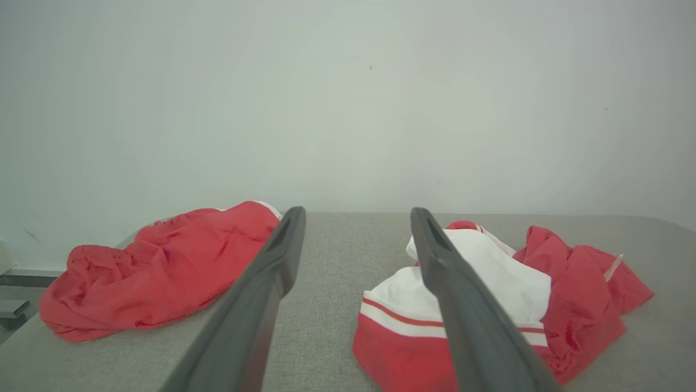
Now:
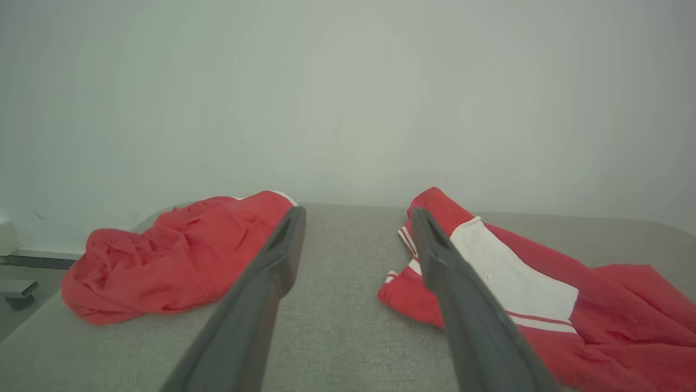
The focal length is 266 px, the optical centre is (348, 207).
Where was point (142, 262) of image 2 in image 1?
[121, 277]
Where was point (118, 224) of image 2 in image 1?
[109, 240]
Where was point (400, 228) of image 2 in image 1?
[386, 234]
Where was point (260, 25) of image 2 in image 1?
[242, 37]
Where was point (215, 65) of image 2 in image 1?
[199, 78]
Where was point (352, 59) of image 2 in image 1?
[334, 67]
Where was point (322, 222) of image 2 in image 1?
[306, 231]
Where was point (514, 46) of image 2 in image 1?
[495, 47]
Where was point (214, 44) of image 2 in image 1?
[197, 58]
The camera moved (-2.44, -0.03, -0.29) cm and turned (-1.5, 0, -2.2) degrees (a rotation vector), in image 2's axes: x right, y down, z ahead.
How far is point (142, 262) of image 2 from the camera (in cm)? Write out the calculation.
Same point in image 1: (121, 277)
Lens distortion: too large to triangulate
Depth ~ 28.8 cm
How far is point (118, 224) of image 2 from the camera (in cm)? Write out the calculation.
Same point in image 1: (109, 240)
Lens distortion: too large to triangulate
Depth ~ 66.2 cm
